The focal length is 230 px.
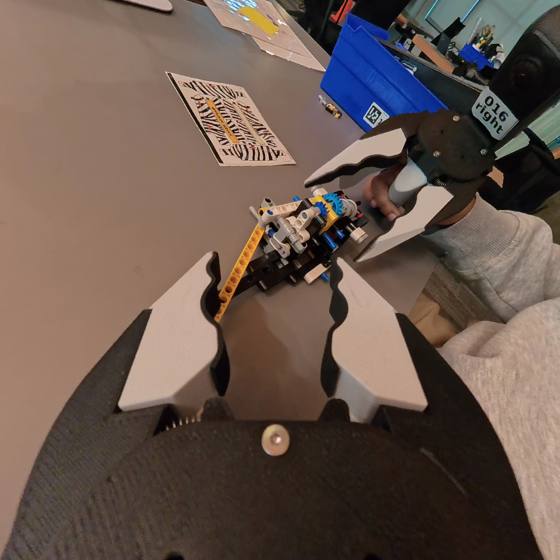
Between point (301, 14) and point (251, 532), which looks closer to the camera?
point (251, 532)

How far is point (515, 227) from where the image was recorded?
260 millimetres

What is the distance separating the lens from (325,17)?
182.5 cm

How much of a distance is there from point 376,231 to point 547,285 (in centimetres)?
18.7

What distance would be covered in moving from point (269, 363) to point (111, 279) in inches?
4.50

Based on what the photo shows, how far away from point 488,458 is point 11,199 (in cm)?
24.2

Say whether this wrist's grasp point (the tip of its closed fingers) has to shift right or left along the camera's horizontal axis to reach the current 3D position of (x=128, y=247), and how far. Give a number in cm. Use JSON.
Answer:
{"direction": "left", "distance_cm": 10.2}

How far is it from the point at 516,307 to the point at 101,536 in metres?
0.39

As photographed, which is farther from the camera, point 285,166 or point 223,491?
point 285,166

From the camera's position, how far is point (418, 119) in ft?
0.73

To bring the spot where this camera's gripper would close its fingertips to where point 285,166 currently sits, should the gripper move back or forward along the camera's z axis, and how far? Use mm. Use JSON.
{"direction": "forward", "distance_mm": 133}

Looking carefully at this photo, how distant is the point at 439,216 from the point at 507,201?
1.97m

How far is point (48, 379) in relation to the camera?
113mm

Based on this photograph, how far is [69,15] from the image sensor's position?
0.24 metres

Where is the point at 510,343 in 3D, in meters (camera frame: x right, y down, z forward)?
(0.194, 0.053, 0.197)

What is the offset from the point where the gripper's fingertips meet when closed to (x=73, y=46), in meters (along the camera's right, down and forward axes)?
(-0.197, -0.208, 0.071)

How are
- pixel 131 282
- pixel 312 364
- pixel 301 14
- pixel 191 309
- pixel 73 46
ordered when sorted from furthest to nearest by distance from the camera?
pixel 301 14 → pixel 73 46 → pixel 312 364 → pixel 131 282 → pixel 191 309

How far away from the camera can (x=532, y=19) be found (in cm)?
413.5

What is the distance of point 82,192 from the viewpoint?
162 millimetres

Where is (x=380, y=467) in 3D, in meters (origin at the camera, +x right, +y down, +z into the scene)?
(0.020, 0.037, 0.046)

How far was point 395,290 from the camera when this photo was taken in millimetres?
265

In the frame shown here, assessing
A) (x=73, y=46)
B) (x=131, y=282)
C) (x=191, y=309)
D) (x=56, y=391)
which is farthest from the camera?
(x=73, y=46)

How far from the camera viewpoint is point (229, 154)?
0.25m

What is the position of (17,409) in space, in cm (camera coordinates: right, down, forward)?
(-11.6, 5.7, 10.4)

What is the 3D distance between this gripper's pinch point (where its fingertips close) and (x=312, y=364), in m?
0.09

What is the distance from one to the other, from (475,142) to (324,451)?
0.28 meters

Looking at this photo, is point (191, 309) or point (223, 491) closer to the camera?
point (223, 491)
